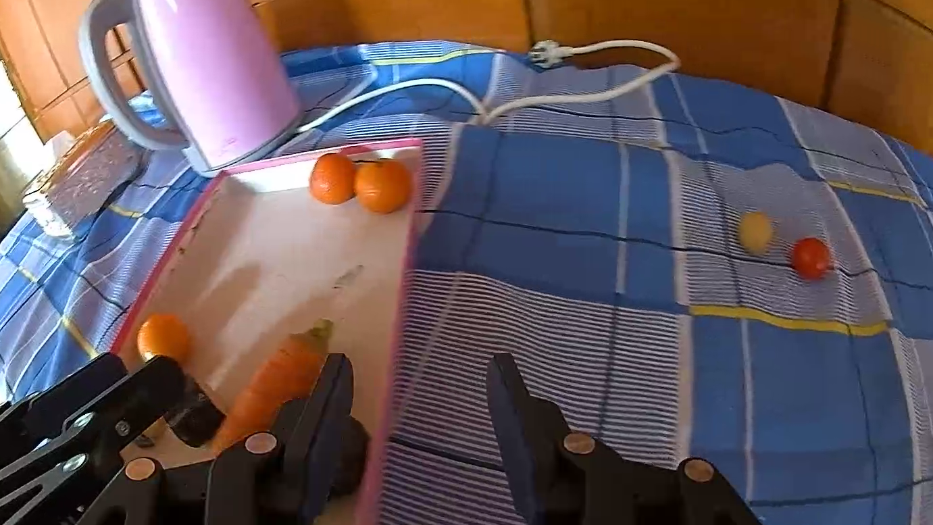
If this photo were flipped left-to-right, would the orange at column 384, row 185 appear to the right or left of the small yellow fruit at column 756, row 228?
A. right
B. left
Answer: A
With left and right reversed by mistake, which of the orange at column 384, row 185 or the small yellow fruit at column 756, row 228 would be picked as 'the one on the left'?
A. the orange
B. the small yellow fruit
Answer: B
